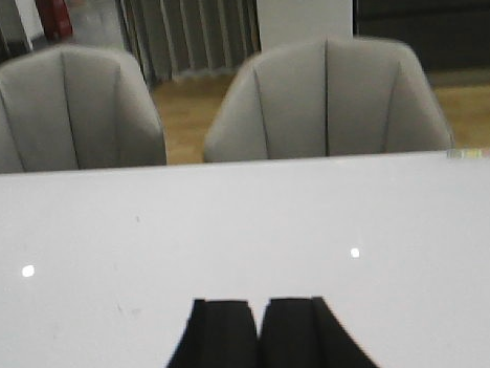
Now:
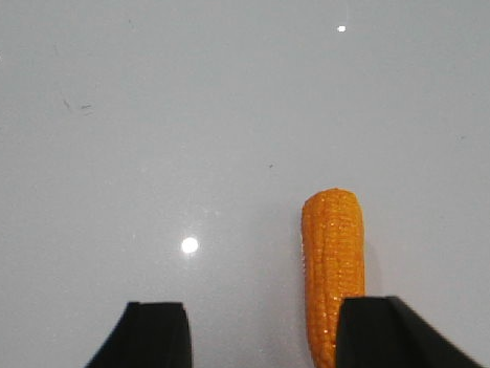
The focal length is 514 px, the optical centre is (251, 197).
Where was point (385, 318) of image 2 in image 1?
on the gripper
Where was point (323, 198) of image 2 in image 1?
out of view
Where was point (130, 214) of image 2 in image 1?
out of view
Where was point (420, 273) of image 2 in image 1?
out of view
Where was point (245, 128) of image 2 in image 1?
hidden
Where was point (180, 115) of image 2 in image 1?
hidden
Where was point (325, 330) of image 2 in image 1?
out of view
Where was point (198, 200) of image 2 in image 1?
out of view
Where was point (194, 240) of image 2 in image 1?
out of view
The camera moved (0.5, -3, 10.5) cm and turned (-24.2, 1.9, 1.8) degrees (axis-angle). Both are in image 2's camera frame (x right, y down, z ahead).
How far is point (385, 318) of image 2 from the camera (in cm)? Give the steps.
Same point in image 1: it moves with the camera, so can't triangulate
Depth ≈ 10.8 cm
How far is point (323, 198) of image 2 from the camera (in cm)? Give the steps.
Same point in image 1: out of view, so can't triangulate
Depth ≈ 36.2 cm
